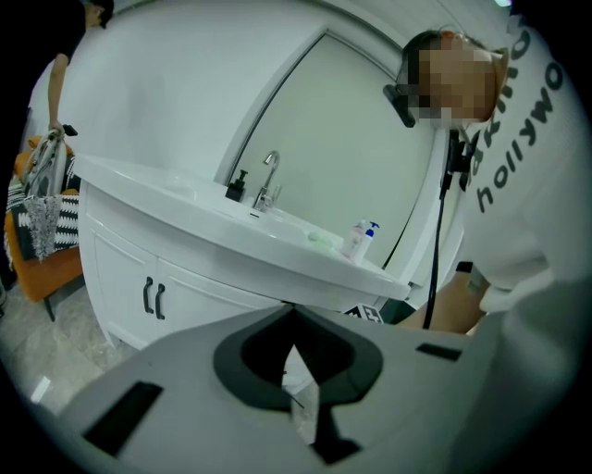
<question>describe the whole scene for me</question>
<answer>A fisheye view of a white vanity with a sink, a curved metal faucet, some bottles and a mirror behind it. A person in a white top with dark lettering is on the right, their face pixelated. On the left, someone in dark clothes stands by an orange seat with patterned fabric on it.</answer>
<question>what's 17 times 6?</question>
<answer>17 times 6 is 102.</answer>
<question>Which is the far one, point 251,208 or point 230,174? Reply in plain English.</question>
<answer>Point 230,174 is further.</answer>
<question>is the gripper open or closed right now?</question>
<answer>Looks open.</answer>
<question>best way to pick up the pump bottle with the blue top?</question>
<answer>Grip the body, avoid pressing the pump.</answer>
